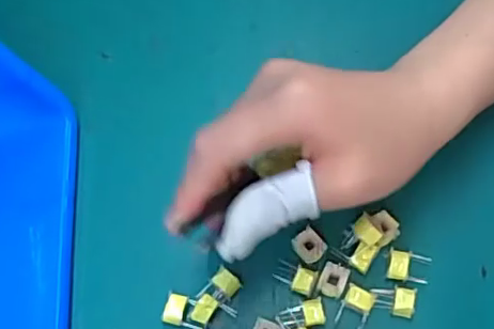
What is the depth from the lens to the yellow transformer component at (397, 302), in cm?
33.1
